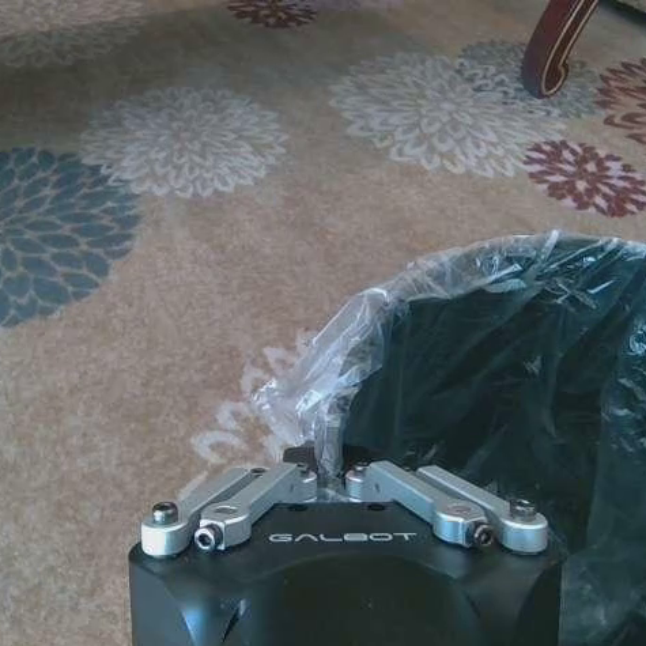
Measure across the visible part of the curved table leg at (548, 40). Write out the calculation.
Real size ≈ 7.7 cm
Edges: (532, 34), (570, 49)
Size in the image = √((570 − 532)² + (49 − 34)²) = 41 px
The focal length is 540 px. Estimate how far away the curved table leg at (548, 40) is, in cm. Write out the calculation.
Depth = focal length × real size / size in the image = 540 × 7.7 / 41 = 101.4 cm
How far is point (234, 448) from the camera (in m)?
0.55
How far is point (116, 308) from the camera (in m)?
0.65
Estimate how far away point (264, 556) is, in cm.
12.7
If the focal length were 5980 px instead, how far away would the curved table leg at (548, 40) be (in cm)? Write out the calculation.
Depth = focal length × real size / size in the image = 5980 × 7.7 / 41 = 1123.1 cm
